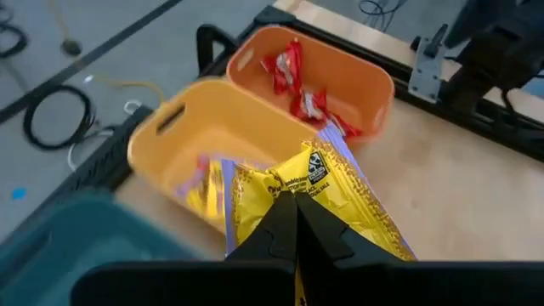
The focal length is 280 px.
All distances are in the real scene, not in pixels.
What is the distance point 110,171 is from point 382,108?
347 millimetres

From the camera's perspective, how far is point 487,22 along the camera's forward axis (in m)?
0.259

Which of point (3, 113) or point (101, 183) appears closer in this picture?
point (101, 183)

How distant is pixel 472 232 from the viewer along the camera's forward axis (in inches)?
13.96

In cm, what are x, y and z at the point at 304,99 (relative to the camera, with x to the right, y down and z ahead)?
(4.4, -8.2, 40.5)

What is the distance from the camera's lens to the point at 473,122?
17.60 inches

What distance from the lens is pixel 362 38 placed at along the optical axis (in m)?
0.555

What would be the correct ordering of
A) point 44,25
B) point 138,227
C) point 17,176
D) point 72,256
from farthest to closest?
1. point 44,25
2. point 17,176
3. point 72,256
4. point 138,227

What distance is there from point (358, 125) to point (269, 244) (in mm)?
384

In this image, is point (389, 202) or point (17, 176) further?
point (17, 176)

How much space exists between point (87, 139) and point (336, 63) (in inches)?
52.60

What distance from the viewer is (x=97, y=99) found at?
1451 mm

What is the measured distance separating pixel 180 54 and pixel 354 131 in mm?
1624

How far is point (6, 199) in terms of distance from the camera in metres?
1.113

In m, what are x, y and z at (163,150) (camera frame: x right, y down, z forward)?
(-0.125, -0.006, 0.309)

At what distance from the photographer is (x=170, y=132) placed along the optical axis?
1.017ft

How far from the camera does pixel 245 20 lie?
2031 millimetres

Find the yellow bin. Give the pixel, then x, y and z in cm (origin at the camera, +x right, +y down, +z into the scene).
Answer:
(184, 139), at (-11.1, -2.0, 33.9)

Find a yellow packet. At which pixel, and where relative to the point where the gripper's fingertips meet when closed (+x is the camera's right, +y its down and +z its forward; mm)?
[327,191], offset (12, -4, 5)
